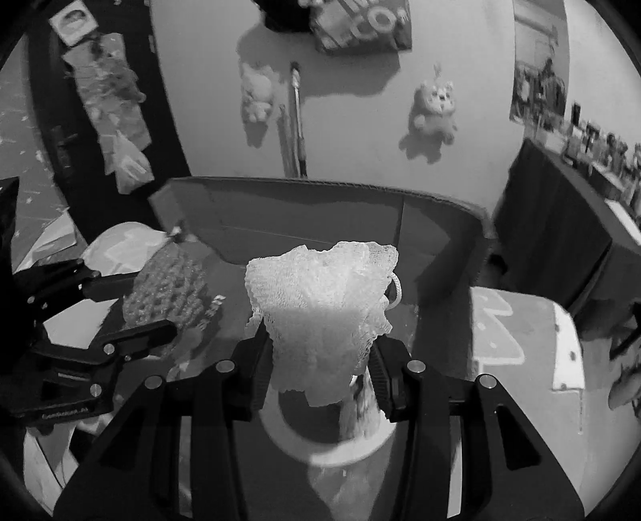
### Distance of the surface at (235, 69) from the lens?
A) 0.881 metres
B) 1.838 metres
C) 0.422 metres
A

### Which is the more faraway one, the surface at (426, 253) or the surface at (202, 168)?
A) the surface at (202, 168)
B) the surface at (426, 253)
A

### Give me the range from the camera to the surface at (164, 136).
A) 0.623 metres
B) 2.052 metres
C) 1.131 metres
C

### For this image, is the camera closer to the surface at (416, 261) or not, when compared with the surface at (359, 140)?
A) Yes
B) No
A

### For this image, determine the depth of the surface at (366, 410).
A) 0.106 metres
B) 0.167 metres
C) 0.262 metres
B

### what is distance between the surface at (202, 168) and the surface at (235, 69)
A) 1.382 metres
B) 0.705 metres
B

